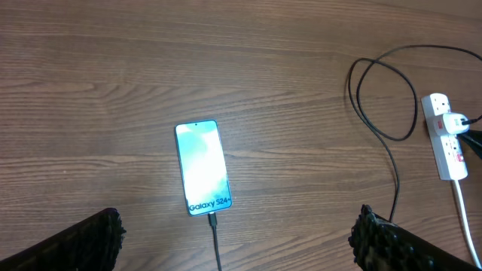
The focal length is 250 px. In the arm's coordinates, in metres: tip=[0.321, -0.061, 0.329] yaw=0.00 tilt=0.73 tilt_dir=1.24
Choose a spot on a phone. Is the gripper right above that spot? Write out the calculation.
Phone: pixel (198, 139)
Where the gripper would land: (184, 199)
Error right in the image ≈ 0.017 m
Error up in the image ≈ 0.102 m
Image right, in the arm's axes = (cos(yaw), sin(yaw)) = (cos(0.00), sin(0.00)) = (1.000, 0.000)
Image up, in the arm's axes = (-sin(yaw), cos(yaw)) = (0.000, 1.000)
Move = error right × image right + error up × image up = 0.017 × (1.000, 0.000) + 0.102 × (0.000, 1.000) = (0.017, 0.102) m
Goal = tip + move = (0.321, -0.061) + (0.017, 0.102) = (0.338, 0.041) m
Distance to move = √(0.017² + 0.102²) = 0.103 m
Lined up (within 0.02 m)? 0.103 ≥ 0.02, so no
